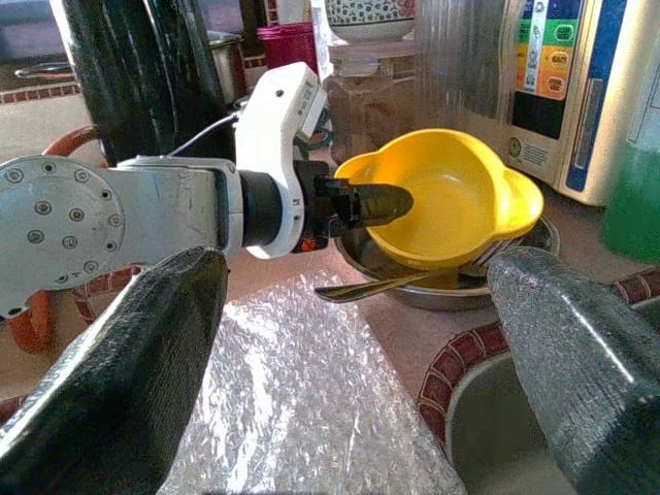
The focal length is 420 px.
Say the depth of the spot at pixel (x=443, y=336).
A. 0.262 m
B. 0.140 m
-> A
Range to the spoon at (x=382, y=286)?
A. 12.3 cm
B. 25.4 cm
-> B
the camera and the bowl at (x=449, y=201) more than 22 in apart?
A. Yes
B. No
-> B
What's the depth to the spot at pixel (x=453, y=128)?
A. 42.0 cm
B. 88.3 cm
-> A
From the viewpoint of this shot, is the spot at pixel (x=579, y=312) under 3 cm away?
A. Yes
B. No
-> B
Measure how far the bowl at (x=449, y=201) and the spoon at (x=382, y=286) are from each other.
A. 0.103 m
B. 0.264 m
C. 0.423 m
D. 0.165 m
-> A
